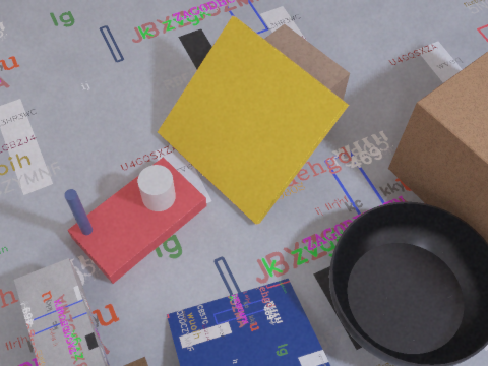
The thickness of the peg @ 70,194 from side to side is 0.9 cm.
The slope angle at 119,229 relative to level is 0°.
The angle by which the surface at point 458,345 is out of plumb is 44°.
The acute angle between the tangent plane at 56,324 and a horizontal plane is 0°.
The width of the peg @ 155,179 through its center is 2.8 cm.
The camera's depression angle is 61°.
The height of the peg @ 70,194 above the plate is 6.2 cm.
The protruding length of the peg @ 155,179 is 2.9 cm.
